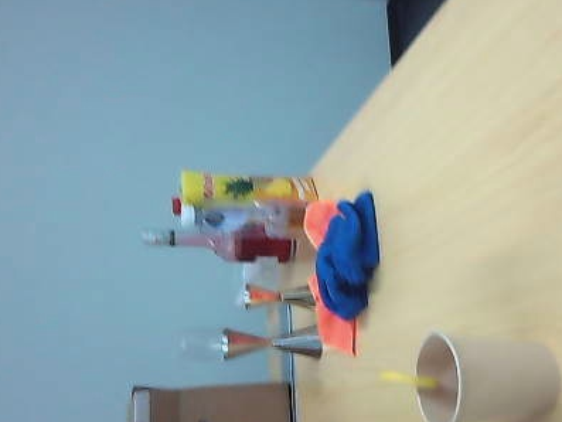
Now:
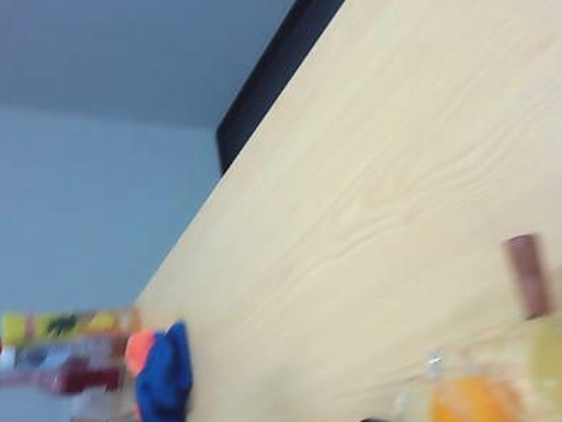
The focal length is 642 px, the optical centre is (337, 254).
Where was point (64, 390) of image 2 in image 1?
[238, 255]
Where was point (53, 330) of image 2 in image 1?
[230, 192]
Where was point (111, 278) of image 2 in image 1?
[277, 153]
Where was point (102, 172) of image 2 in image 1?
[272, 41]
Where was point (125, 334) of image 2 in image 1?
[302, 203]
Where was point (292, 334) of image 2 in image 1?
[534, 207]
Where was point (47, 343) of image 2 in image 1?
[225, 205]
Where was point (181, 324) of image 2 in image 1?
[369, 195]
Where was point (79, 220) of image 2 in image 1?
[249, 91]
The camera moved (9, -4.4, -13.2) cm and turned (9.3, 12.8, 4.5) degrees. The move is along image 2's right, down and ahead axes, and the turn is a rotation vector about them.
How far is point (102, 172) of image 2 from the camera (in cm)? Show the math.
In image 1: (272, 41)
Lens distortion: small
Corrected for the turn = (272, 41) rotated by (-9.3, -12.8, -4.5) degrees = (114, 156)
Disparity in y = 156 - 172 = -16 px
Pixels from centre = 156 - 254 = -98 px
Depth = (focal length * move down - pixels from centre * move ahead) / disparity = (642 * (-4.4) - (-98) * (-13.2)) / (-16) = (-2824.8 - 1293.6) / (-16) = -4118.4 / (-16) = 257.4 cm
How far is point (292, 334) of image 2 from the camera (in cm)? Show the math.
In image 1: (534, 207)
Lens distortion: small
Corrected for the turn = (534, 207) rotated by (-9.3, -12.8, -4.5) degrees = (385, 302)
Disparity in x = 385 - 292 = 93 px
Pixels from centre = 385 - 337 = 48 px
Depth = (focal length * move right - pixels from centre * move ahead) / disparity = (642 * 9 - 48 * (-13.2)) / 93 = (5778 - (-633.6)) / 93 = 6411.6 / 93 = 68.9 cm
